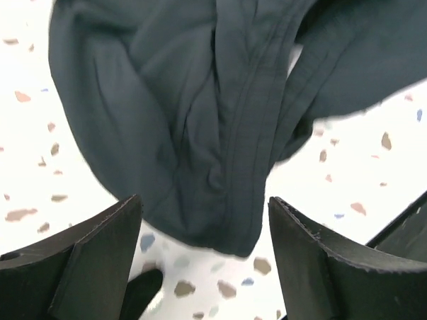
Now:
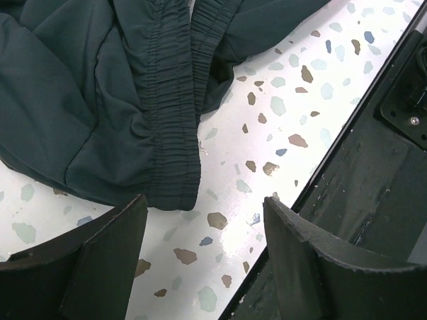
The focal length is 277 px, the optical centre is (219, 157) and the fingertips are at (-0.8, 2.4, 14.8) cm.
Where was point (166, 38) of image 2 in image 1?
[258, 91]
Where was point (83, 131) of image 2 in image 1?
[169, 179]
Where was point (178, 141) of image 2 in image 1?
[247, 194]
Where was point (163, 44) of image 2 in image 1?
[254, 97]
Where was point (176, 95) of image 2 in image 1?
[254, 152]
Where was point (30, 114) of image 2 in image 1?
[127, 154]
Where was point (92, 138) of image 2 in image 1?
[174, 186]
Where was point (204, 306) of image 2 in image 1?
out of view
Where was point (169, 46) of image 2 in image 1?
[259, 100]
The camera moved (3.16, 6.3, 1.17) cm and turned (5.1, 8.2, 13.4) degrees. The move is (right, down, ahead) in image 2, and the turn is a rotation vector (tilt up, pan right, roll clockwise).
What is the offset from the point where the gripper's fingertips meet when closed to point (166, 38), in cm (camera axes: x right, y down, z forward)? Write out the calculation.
Same point in image 1: (258, 91)
Lens distortion: small
Corrected for the turn = (258, 91) rotated by (-5.1, -8.2, -13.4) degrees = (205, 114)
Shift in y = 114 − 38 = 76 px
Pixels from centre = 114 − 157 = -43 px
Depth = (focal length × move down − pixels from centre × move ahead) ÷ shift = (277 × 6.3 − (-43) × 1.17) ÷ 76 = (1745.1 − (-50.31)) ÷ 76 = 1795.41 ÷ 76 = 23.6 cm
Right of the camera = (x − centre x) × depth ÷ focal length = (166 − 219) × 23.6 ÷ 277 = -4.5 cm
Down from the camera = (y − centre y) × depth ÷ focal length = (38 − 157) × 23.6 ÷ 277 = -10.1 cm
From the fingertips = (right, down, depth) − fingertips = (-4.5, -10.1, 23.6) − (-0.8, 2.4, 14.8) = (-3.7, -12.5, 8.8) cm
Between the fingers? no
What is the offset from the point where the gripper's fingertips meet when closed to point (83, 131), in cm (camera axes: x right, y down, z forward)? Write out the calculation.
Same point in image 1: (169, 179)
Lens distortion: small
Corrected for the turn = (169, 179) rotated by (-5.1, -8.2, -13.4) degrees = (136, 221)
Shift in y = 221 − 131 = 90 px
Pixels from centre = 221 − 157 = 64 px
Depth = (focal length × move down − pixels from centre × move ahead) ÷ shift = (277 × 6.3 − 64 × 1.17) ÷ 90 = (1745.1 − 74.88) ÷ 90 = 1670.22 ÷ 90 = 18.6 cm
Right of the camera = (x − centre x) × depth ÷ focal length = (83 − 219) × 18.6 ÷ 277 = -9.1 cm
Down from the camera = (y − centre y) × depth ÷ focal length = (131 − 157) × 18.6 ÷ 277 = -1.7 cm
From the fingertips = (right, down, depth) − fingertips = (-9.1, -1.7, 18.6) − (-0.8, 2.4, 14.8) = (-8.3, -4.1, 3.8) cm
Between the fingers? no
